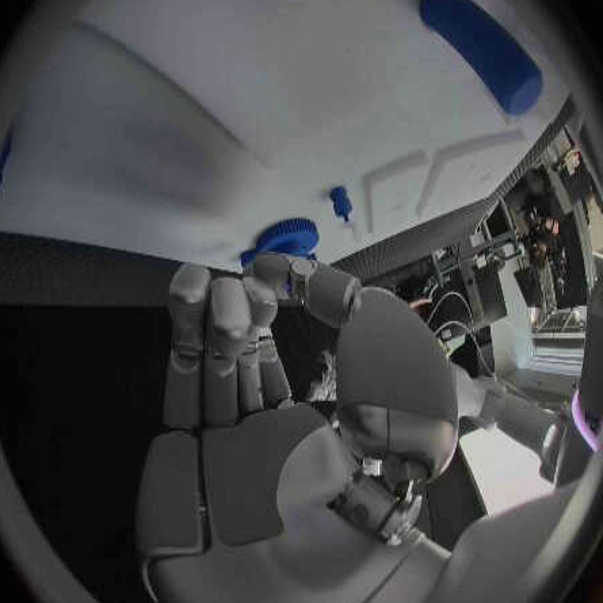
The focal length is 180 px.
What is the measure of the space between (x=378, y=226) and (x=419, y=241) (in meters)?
0.23

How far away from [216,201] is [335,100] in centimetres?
8.0

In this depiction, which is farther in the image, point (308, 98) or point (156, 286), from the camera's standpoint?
point (156, 286)

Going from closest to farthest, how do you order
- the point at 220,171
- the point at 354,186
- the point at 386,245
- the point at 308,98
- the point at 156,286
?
the point at 308,98, the point at 220,171, the point at 354,186, the point at 156,286, the point at 386,245

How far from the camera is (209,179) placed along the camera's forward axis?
3.20 inches

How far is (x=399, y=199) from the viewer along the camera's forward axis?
5.81 inches

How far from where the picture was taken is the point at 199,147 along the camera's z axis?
0.06m

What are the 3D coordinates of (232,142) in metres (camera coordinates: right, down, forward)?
(-0.031, -0.059, 0.068)

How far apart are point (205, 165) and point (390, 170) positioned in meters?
0.12

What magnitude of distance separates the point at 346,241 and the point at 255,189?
0.521ft

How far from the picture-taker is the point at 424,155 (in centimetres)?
10.2

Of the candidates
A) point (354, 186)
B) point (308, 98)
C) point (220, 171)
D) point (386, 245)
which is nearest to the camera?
point (308, 98)

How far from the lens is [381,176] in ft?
0.38

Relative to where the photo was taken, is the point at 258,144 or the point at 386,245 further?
the point at 386,245

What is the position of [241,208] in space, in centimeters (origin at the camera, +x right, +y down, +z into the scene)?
(-4.0, -5.1, 11.3)

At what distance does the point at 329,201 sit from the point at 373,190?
0.115 feet

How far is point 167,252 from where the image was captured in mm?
122

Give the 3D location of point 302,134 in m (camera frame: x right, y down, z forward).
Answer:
(0.001, -0.066, 0.076)

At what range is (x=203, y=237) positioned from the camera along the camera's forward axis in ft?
0.41

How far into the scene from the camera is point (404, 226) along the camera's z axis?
0.23 meters

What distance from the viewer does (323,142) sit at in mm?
84

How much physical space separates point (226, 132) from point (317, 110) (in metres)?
0.04

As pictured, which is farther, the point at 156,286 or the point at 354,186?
the point at 156,286
